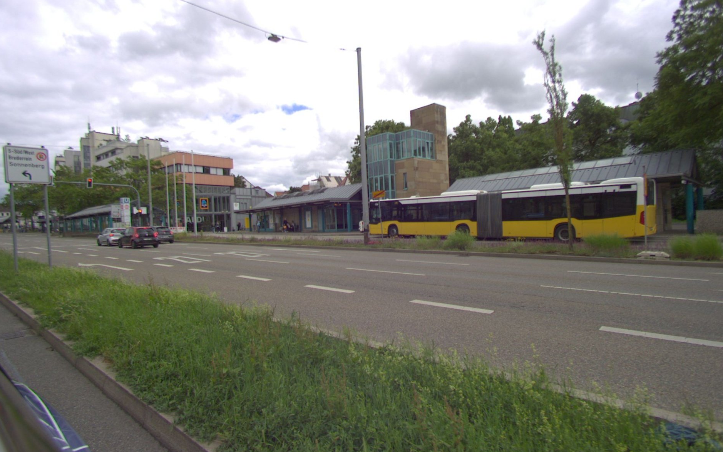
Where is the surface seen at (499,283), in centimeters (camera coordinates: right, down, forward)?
(299, 121, 841)

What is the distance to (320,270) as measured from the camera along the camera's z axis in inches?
432

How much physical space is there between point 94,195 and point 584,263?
280ft

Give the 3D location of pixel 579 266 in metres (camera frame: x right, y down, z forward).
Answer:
(6.33, 1.14, 11.32)

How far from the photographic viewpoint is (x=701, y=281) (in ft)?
27.1

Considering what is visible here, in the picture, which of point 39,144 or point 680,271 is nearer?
point 680,271

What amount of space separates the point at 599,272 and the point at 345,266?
6764mm

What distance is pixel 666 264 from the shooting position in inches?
453

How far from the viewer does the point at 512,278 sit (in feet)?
29.8

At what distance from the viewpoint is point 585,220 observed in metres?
19.2

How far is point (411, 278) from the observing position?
30.0ft

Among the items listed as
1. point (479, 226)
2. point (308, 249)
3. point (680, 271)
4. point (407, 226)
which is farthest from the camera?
point (407, 226)

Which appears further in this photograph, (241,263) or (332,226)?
(332,226)

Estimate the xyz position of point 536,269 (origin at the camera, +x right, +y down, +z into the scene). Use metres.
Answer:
(4.69, 1.14, 10.44)

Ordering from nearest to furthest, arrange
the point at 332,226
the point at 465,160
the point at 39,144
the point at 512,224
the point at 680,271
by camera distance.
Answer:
1. the point at 680,271
2. the point at 39,144
3. the point at 512,224
4. the point at 332,226
5. the point at 465,160

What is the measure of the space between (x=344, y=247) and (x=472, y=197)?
8.71 m

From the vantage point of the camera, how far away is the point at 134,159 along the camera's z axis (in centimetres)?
7340

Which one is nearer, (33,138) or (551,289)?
(551,289)

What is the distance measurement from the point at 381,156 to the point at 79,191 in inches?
2537

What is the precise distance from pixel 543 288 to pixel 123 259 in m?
15.2

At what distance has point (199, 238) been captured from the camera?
32.3 meters

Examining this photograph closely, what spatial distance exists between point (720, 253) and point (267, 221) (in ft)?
142

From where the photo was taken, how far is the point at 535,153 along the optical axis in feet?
140
